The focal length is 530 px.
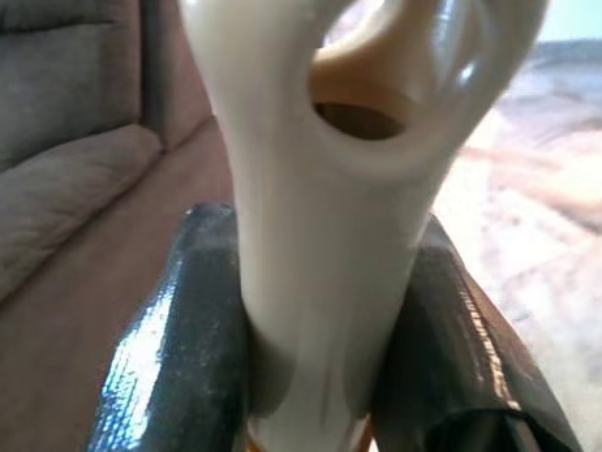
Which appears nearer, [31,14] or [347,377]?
[347,377]

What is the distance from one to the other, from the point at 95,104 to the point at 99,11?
0.491 ft

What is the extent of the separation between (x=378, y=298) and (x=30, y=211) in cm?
80.6

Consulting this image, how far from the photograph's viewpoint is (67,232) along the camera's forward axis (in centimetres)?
77.7

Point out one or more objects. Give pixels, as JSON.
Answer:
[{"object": "dustpan handle", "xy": [347, 142]}]

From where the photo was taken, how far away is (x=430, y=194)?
0.06 m

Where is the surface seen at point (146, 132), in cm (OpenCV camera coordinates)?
(-26.9, -16.4, 90.4)

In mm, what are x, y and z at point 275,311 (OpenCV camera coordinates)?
(-3, 10, 64)

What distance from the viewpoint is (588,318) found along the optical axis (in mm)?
1140

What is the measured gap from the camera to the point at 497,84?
2.93 inches

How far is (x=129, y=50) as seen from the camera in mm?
857

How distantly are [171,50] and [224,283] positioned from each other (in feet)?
3.13

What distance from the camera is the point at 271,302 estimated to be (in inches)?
2.48

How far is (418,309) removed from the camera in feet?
0.21

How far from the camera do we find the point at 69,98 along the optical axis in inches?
32.75

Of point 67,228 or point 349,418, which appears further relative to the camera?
point 67,228

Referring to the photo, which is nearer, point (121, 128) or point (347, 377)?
point (347, 377)

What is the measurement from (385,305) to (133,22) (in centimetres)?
91.6
